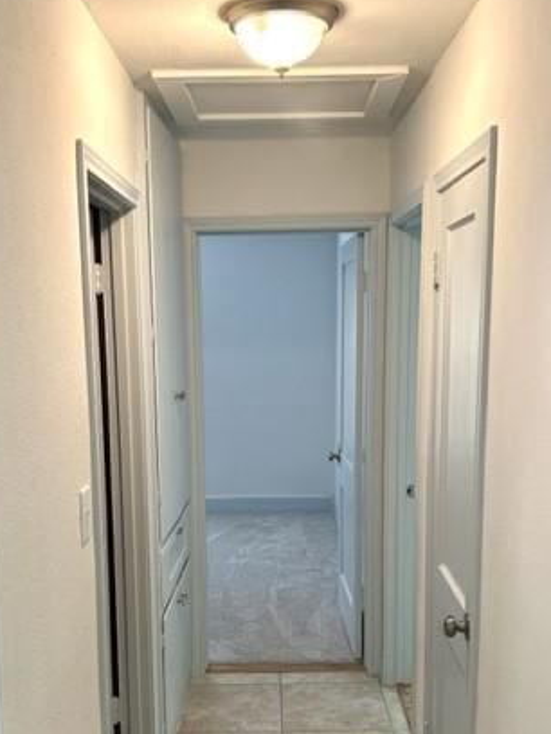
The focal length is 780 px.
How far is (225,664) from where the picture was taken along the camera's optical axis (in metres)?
3.74

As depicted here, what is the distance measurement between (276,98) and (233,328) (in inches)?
152

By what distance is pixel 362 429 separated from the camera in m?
3.60

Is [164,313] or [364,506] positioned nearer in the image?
[164,313]

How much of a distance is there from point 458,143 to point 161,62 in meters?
0.91

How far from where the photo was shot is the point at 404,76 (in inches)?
100

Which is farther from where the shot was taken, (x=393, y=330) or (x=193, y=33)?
(x=393, y=330)

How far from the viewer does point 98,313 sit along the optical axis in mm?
2599

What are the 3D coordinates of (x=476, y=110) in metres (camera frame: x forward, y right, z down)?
(2.02, 0.50, -0.63)

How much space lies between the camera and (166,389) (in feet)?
10.1

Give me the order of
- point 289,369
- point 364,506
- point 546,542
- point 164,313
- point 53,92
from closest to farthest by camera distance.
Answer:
point 546,542 → point 53,92 → point 164,313 → point 364,506 → point 289,369

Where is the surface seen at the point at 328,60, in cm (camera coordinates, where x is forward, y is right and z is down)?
(243, 16, -91)

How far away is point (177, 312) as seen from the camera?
3378 mm

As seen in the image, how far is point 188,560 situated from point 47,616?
2.02 m

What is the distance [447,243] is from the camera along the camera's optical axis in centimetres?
235

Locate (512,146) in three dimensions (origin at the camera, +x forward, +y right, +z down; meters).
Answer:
(1.69, 0.50, -0.46)

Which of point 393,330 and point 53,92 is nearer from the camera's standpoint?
point 53,92

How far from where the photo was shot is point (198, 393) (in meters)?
3.64

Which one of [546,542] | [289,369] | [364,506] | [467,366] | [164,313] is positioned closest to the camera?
[546,542]

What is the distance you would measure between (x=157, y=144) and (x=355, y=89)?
748 mm

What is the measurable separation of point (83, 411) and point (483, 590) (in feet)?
3.43

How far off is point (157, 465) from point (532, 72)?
1816 mm

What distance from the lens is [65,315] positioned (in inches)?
68.0
